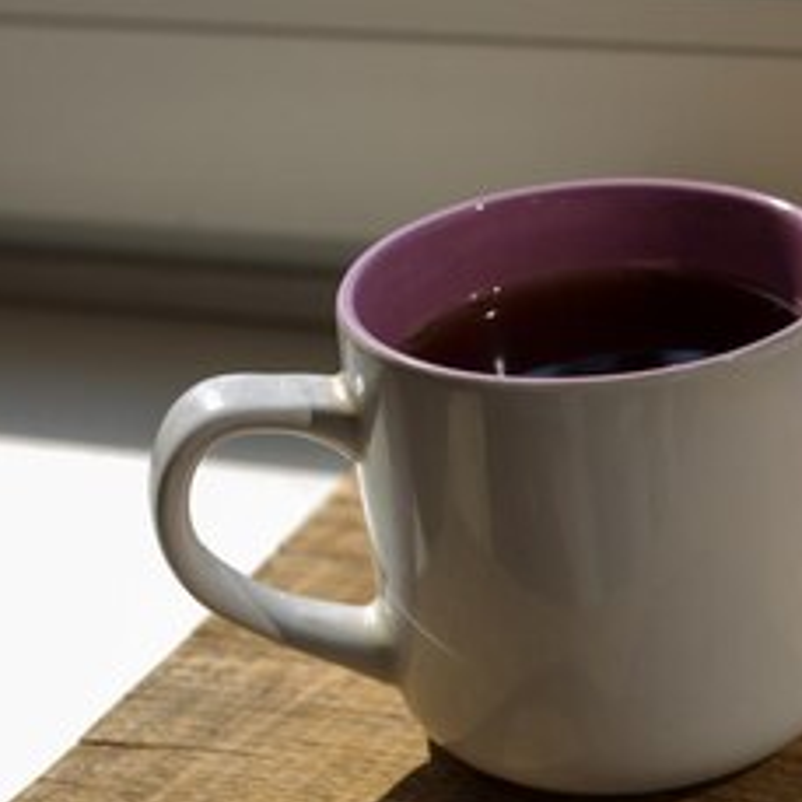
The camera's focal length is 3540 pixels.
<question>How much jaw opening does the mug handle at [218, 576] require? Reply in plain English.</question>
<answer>About 37 mm across.</answer>
